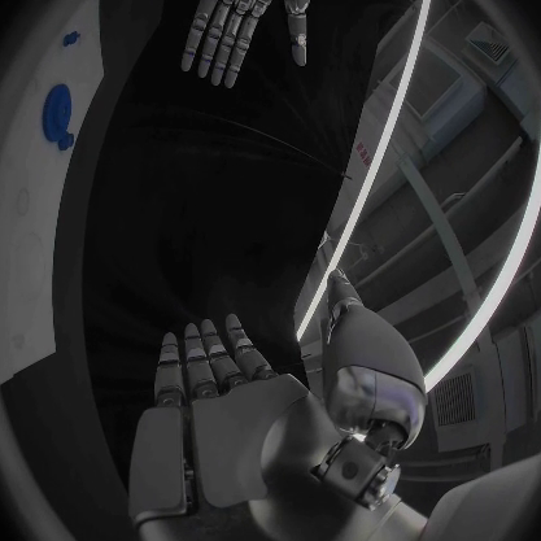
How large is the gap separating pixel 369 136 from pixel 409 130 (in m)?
0.699

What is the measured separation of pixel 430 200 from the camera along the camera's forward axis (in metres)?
1.246

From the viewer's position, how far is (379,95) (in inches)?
71.56

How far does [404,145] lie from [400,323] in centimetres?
208.0

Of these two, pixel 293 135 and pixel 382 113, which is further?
pixel 382 113

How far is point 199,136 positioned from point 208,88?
0.143m

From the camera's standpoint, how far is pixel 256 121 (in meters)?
0.581

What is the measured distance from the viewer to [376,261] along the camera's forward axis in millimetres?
2420

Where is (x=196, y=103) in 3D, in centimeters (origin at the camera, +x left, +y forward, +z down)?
(23.8, 43.3, -42.4)

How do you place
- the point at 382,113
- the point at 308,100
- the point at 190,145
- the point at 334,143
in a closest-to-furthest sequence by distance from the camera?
the point at 190,145 → the point at 308,100 → the point at 334,143 → the point at 382,113

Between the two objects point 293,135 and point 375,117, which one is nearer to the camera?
point 293,135

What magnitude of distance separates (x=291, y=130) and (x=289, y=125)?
0.068ft

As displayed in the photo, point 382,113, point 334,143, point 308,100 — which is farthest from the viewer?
point 382,113

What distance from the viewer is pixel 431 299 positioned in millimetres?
1914

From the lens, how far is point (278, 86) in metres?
0.579

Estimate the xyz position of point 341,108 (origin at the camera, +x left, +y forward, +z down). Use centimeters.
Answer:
(-42.9, 84.8, -80.4)

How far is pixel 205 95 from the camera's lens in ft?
1.445

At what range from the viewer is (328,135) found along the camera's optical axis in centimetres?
87.3

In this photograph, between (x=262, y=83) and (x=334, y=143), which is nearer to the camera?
(x=262, y=83)

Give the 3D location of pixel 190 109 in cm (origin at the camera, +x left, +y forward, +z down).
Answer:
(25.3, 42.7, -40.0)

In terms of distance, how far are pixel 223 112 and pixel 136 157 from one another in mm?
306

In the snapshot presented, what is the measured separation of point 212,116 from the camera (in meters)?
0.477

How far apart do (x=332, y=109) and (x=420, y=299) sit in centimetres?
252.3
